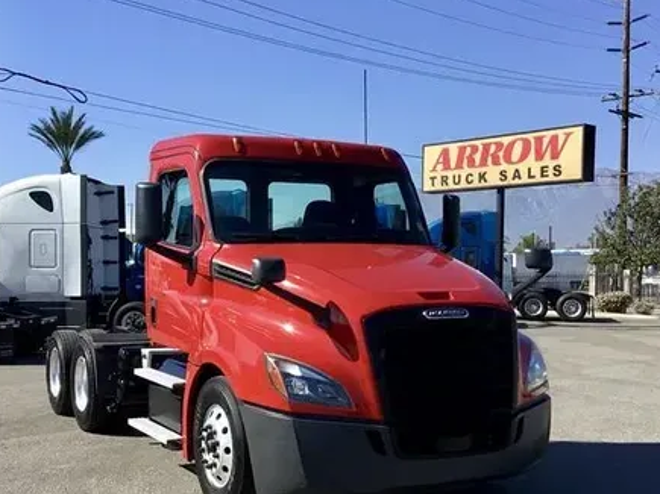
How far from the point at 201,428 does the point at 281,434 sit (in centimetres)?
100

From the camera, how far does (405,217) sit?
7263 mm

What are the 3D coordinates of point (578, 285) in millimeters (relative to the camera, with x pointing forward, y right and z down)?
(53460, 14828, 2321)

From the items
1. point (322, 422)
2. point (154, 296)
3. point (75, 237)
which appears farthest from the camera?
point (75, 237)

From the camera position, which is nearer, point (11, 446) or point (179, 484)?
point (179, 484)

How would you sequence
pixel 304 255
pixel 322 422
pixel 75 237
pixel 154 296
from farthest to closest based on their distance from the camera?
pixel 75 237 > pixel 154 296 > pixel 304 255 > pixel 322 422

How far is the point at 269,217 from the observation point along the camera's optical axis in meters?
6.81

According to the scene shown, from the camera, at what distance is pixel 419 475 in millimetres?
5315

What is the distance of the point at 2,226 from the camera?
57.3ft

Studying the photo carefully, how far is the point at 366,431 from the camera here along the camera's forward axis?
5211 millimetres

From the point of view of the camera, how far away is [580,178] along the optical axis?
3010 cm

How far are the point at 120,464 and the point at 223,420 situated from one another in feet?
6.58

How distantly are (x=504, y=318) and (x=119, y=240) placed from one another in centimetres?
1456

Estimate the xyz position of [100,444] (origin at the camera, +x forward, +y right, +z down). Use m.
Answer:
(8.13, -2.12, 1.83)

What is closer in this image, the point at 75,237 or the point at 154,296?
the point at 154,296

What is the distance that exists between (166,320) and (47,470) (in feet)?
5.07

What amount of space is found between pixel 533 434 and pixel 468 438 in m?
0.58

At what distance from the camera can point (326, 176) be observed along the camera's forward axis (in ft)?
23.5

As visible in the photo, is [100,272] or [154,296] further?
[100,272]

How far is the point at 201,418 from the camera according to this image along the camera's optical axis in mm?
6039

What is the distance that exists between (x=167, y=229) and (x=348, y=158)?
158cm

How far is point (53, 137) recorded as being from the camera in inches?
1632

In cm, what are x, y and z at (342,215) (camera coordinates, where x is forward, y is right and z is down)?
(705, 9, -24)
